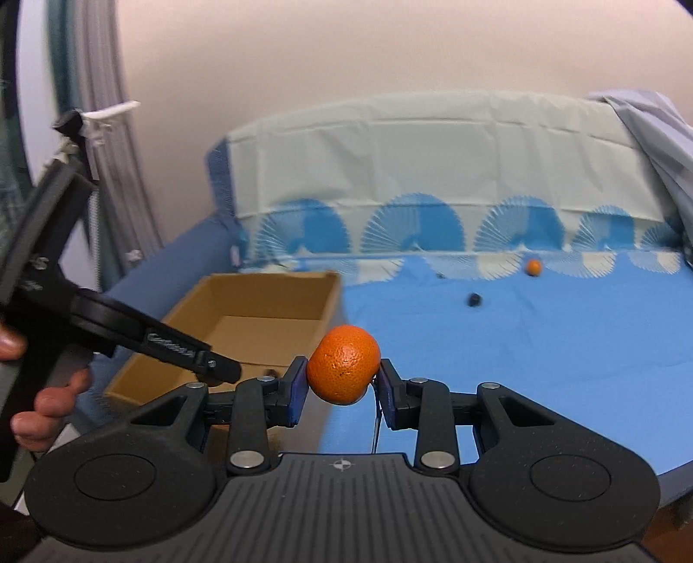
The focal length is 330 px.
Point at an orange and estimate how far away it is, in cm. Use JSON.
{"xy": [345, 360], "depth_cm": 12.2}
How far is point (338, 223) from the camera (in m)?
0.825
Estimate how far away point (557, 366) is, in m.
0.435
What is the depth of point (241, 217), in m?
0.854
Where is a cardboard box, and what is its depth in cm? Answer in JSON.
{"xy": [263, 321], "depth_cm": 62.9}
